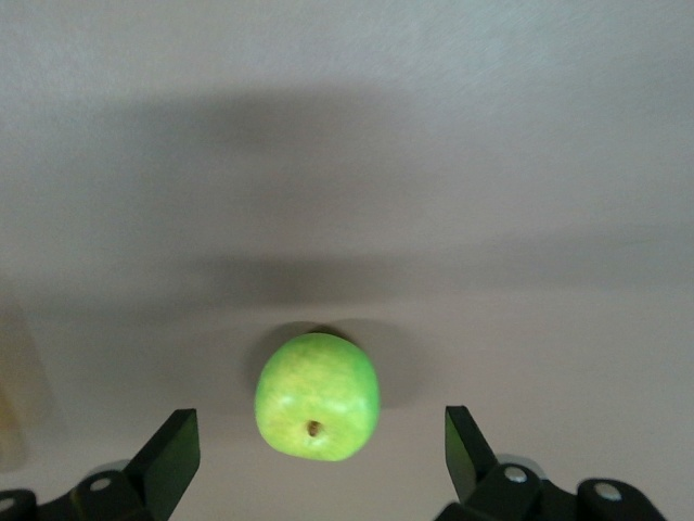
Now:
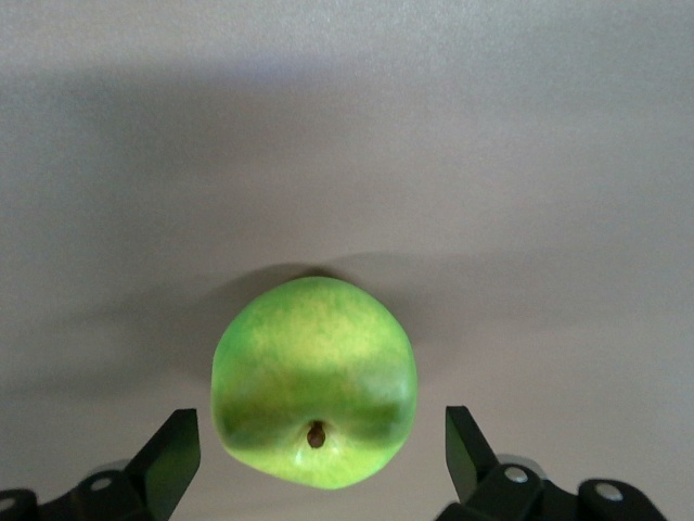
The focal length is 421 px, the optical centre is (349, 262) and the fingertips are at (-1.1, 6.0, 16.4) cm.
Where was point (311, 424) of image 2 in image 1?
[309, 423]
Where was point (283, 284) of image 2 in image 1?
[298, 337]
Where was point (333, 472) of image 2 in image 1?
[331, 449]
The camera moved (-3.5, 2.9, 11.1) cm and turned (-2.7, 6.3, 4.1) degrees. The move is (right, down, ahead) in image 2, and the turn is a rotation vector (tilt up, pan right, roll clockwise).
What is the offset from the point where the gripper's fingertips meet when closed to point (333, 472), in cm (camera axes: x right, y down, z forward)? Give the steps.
Same point in image 1: (331, 449)
Lens distortion: small
Without the rotation = (331, 449) rotated by (2.7, -6.3, -4.1) degrees = (298, 430)
Parallax in y = 430 - 472 = -42 px
Pixels from centre = 430 - 262 = 168 px
Depth = (focal length * move down - pixels from centre * move ahead) / parallax = (421 * 2.9 - 168 * 11.1) / (-42) = (1220.9 - 1864.8) / (-42) = -643.9 / (-42) = 15.3 cm
Right of the camera = (x - centre x) * depth / focal length = (333 - 349) * 15.3 / 421 = -0.6 cm
Down from the camera = (y - centre y) * depth / focal length = (472 - 262) * 15.3 / 421 = 7.6 cm
Offset = (right, down, depth) - fingertips = (-0.6, 7.6, 15.3) - (-1.1, 6.0, 16.4) = (0.5, 1.6, -1.1) cm
Between the fingers? maybe
